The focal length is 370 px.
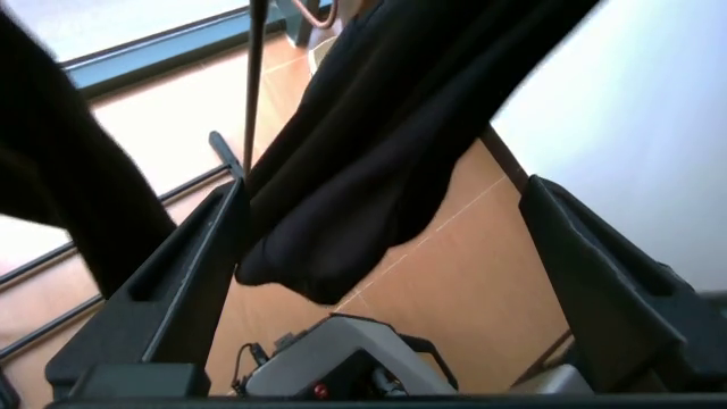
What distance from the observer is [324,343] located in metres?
0.879

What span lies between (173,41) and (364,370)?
118.2 cm

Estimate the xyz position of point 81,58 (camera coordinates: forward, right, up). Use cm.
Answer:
(109.8, -83.2, 44.0)

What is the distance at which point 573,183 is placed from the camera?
1296 millimetres

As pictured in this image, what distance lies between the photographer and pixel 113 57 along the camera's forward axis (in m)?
1.139

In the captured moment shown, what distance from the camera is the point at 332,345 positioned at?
2.896 feet

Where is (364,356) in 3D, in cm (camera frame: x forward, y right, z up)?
(90.1, 1.4, -37.2)

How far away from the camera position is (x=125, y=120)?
3.759 feet

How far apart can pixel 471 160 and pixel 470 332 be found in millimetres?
665

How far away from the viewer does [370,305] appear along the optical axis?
118.6 centimetres

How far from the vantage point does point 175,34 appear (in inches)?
48.21

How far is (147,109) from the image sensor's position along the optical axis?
3.860ft

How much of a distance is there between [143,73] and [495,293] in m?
1.408

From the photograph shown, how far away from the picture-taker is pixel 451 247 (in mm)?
1332

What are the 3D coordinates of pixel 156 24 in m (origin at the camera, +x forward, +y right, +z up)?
(1.192, -0.658, 0.588)

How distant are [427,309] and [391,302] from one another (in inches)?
5.12

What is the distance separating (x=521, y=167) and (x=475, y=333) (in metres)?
0.649

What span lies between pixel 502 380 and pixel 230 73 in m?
1.418
